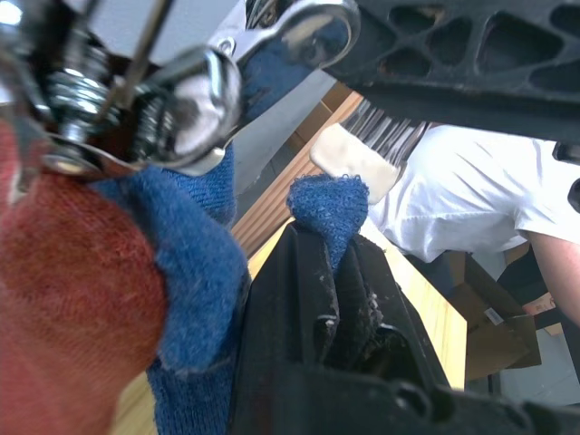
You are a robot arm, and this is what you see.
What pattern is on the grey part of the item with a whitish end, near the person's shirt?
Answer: Dark and light stripes
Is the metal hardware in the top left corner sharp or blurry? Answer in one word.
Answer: Blurry
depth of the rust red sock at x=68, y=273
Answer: ~6.2 centimeters
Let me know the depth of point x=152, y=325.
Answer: ~6.7 centimeters
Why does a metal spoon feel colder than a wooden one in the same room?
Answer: Metal conducts heat away from your hand faster than wood does.
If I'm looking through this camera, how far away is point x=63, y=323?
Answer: ~6.4 centimeters
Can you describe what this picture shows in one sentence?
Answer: A close-up from a gripper shows its black jaws next to blue and rust red fabric and shiny metal parts, with a person in a white shirt in the background.
